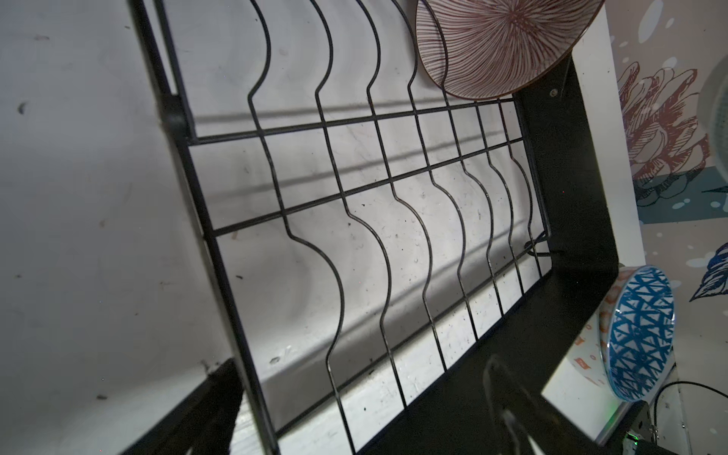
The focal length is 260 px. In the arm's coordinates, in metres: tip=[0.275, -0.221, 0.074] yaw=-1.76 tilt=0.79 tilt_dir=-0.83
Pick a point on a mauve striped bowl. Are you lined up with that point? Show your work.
Mauve striped bowl: pixel (508, 43)
Spot straight below the gripper: (305, 331)
Gap right in the picture: about 0.136 m
Gap up in the picture: about 0.190 m
Picture right, in the arm's axes = (cos(yaw), sin(yaw)) = (cos(-1.76), sin(-1.76)) = (-0.188, -0.982)
Picture up, in the arm's axes = (-sin(yaw), cos(yaw)) = (0.982, -0.188)
Move = gap right * picture right + gap up * picture up = 0.136 * (-0.188, -0.982) + 0.190 * (0.982, -0.188) = (0.161, -0.169) m
New position = tip + move = (0.275, -0.221) + (0.161, -0.169) = (0.436, -0.390) m
Distance to move = sqrt(0.161^2 + (-0.169)^2) = 0.233 m
Lined up (within 0.02 m)? 0.233 >= 0.02, so no
